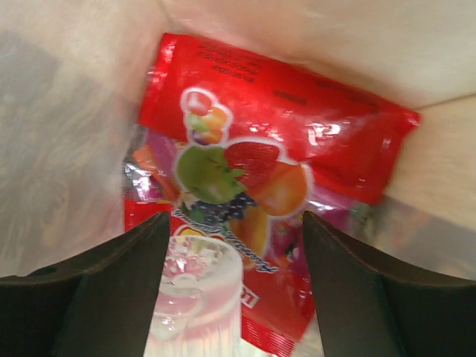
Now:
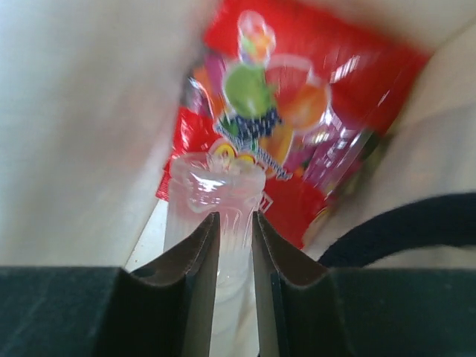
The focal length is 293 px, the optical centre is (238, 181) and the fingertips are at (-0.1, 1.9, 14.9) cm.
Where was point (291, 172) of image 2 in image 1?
[275, 266]
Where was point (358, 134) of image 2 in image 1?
[347, 211]
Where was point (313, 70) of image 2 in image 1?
[284, 147]
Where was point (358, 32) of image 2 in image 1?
[332, 95]
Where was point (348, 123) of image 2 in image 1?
[334, 202]
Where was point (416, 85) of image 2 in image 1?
[411, 146]
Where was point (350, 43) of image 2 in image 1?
[325, 112]
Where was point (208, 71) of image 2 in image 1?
[153, 154]
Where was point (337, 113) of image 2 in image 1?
[319, 192]
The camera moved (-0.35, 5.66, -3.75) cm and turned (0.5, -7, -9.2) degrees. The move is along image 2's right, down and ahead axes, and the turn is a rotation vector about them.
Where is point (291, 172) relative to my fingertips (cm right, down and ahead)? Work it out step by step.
Same point in image 1: (275, 266)
Lens distortion: small
Corrected for the turn = (275, 266) rotated by (-0.5, 7, 9.2) degrees = (297, 278)
Disparity in y = 278 - 172 = 106 px
Pixels from centre = 278 - 181 = 97 px
Depth = (focal length * move down - pixels from centre * move ahead) / disparity = (293 * 5.66 - 97 * (-3.75)) / 106 = (1658.38 - (-363.75)) / 106 = 2022.13 / 106 = 19.1 cm
Right of the camera = (x - centre x) * depth / focal length = (291 - 238) * 19.1 / 293 = 3.5 cm
Down from the camera = (y - centre y) * depth / focal length = (172 - 181) * 19.1 / 293 = -0.6 cm
Offset = (right, down, depth) - fingertips = (3.5, -0.6, 19.1) - (-0.1, 1.9, 14.9) = (3.6, -2.5, 4.2) cm
Between the fingers? no
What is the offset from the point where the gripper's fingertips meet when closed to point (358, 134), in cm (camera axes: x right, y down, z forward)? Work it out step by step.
Same point in image 1: (347, 211)
Lens distortion: small
Corrected for the turn = (347, 211) rotated by (-0.5, 7, 9.2) degrees = (383, 236)
Disparity in y = 236 - 134 = 102 px
Pixels from centre = 236 - 181 = 55 px
Depth = (focal length * move down - pixels from centre * move ahead) / disparity = (293 * 5.66 - 55 * (-3.75)) / 102 = (1658.38 - (-206.25)) / 102 = 1864.63 / 102 = 18.3 cm
Right of the camera = (x - centre x) * depth / focal length = (358 - 238) * 18.3 / 293 = 7.5 cm
Down from the camera = (y - centre y) * depth / focal length = (134 - 181) * 18.3 / 293 = -2.9 cm
Offset = (right, down, depth) - fingertips = (7.5, -2.9, 18.3) - (-0.1, 1.9, 14.9) = (7.6, -4.8, 3.4) cm
Between the fingers? no
